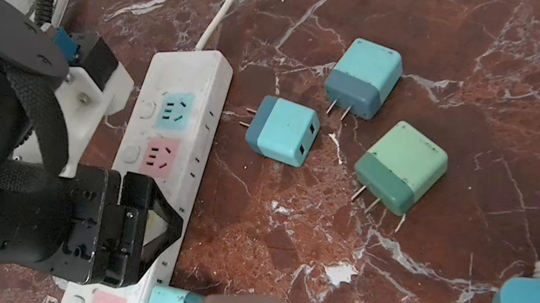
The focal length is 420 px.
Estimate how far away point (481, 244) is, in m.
0.262
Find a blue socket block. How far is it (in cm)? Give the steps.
Location: (362, 79)
Edges: (338, 61), (389, 93)
Size in pixels = √((389 - 338)² + (93 - 61)²) = 60 px
True size ≈ 4.5 cm
Depth = focal length · true size / size in pixels = 420 · 4.5 / 60 = 31.5 cm
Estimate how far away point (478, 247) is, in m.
0.262
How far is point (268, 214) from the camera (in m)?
0.328
